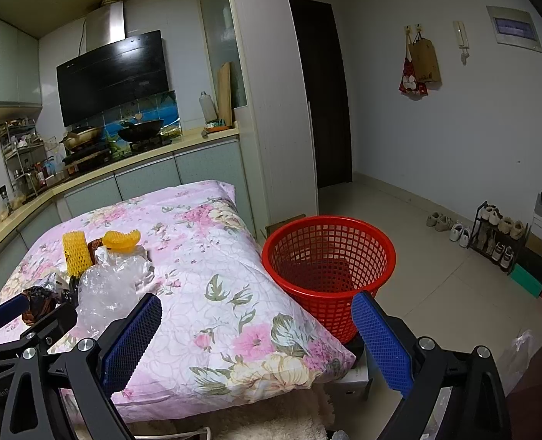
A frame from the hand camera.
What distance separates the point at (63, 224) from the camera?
The distance between the camera and the point at (63, 224) comes out to 21.6 inches.
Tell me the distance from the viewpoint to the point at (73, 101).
Relative to the camera, the point at (73, 101) sits at a depth of 42.5 inches.
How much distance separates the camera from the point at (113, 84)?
The point at (113, 84) sits 46.6 inches from the camera.
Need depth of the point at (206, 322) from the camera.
The estimated depth of the point at (206, 322) from the camera is 8.9 inches.
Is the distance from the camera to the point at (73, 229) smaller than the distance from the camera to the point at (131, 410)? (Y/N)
N.
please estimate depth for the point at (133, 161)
The point at (133, 161) sits 43.7 inches from the camera.
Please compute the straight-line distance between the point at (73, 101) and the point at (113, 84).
The direct distance between the point at (73, 101) and the point at (113, 84) works out to 13.1 inches.
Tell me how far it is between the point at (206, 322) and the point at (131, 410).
Measured in 3D, the distance from the point at (206, 322) to the point at (131, 410) is 5.1 inches.
